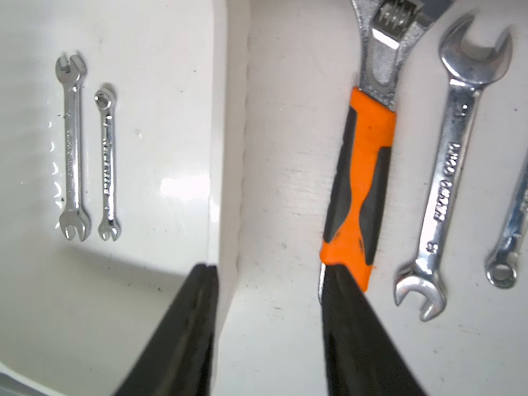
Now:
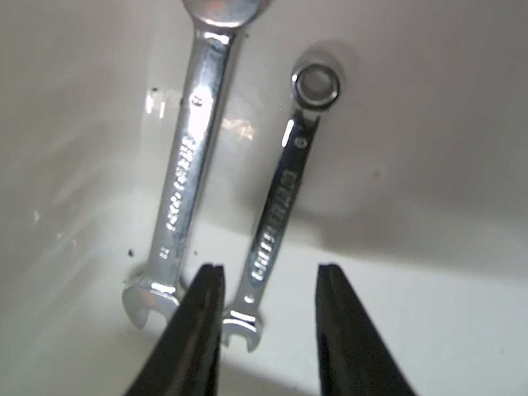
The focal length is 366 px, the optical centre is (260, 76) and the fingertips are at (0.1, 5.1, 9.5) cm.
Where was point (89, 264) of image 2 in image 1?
[39, 203]
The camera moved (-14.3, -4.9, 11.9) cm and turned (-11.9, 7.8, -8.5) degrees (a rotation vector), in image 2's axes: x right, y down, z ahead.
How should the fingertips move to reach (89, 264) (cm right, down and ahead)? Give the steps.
Same point in image 1: (39, 203)
Lens distortion: small
Corrected for the turn = (39, 203) rotated by (11.9, -7.8, 8.5) degrees = (-36, 92)
Parallax in y = 92 - 264 = -172 px
Pixels from centre = 92 - 76 = 16 px
Depth = (focal length * move down - pixels from centre * move ahead) / parallax = (366 * (-4.9) - 16 * 11.9) / (-172) = (-1793.4 - 190.4) / (-172) = -1983.8 / (-172) = 11.5 cm
Right of the camera: about -5.4 cm
Down from the camera: about 5.5 cm
Offset = (right, down, depth) - fingertips = (-5.4, 5.5, 11.5) - (0.1, 5.1, 9.5) = (-5.5, 0.4, 2.0) cm
Between the fingers? no
